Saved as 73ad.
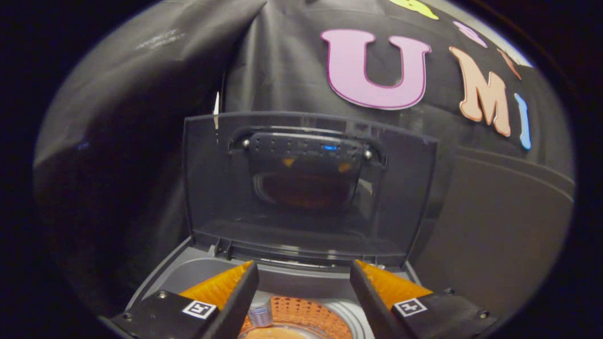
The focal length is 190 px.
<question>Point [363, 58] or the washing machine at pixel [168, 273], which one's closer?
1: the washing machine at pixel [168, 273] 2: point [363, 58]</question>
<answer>1</answer>
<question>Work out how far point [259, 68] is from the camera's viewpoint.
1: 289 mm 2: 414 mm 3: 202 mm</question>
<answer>2</answer>
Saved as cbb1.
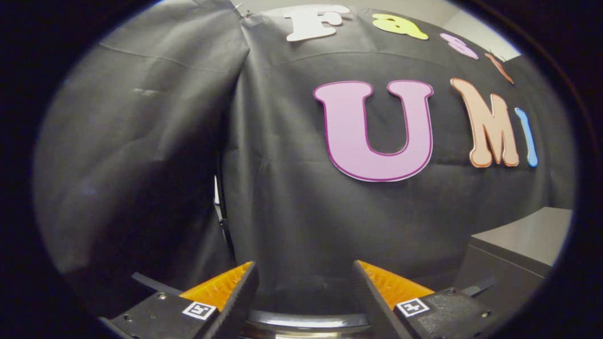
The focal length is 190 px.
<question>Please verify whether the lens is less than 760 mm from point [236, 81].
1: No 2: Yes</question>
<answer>2</answer>
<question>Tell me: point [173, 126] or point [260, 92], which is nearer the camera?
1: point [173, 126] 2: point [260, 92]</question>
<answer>1</answer>
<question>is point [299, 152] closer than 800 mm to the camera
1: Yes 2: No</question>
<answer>1</answer>
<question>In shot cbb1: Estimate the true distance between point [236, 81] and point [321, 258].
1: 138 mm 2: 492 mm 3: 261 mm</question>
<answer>2</answer>
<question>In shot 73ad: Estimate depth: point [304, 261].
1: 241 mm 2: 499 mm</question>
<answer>1</answer>
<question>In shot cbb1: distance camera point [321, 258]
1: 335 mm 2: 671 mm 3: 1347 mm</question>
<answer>1</answer>
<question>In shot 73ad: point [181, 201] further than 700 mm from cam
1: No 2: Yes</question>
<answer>1</answer>
